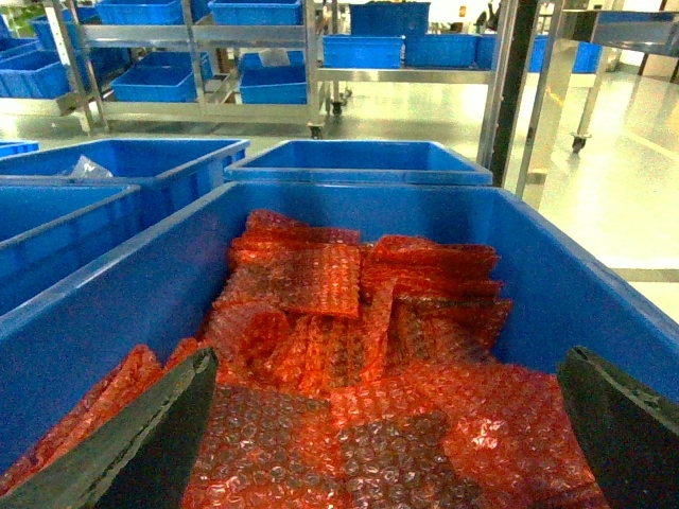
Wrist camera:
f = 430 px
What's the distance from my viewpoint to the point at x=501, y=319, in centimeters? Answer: 43.2 cm
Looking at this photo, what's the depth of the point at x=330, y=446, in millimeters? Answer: 242 mm
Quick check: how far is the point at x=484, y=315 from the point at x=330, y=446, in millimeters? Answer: 245 mm
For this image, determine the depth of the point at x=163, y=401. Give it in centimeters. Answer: 7.7 cm
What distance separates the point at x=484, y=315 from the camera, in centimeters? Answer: 43.0 cm
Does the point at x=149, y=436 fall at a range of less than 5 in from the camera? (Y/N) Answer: Y
